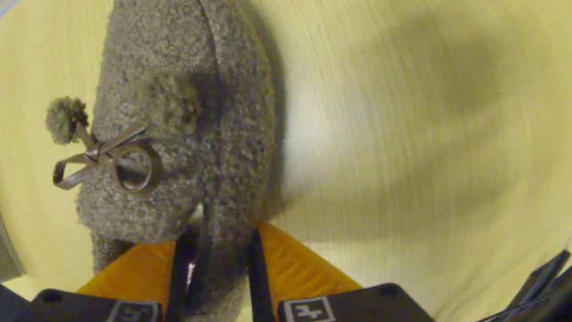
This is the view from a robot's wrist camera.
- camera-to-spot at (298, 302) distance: 7.7 cm
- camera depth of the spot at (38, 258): 23.8 cm
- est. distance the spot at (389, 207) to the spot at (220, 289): 10.9 cm
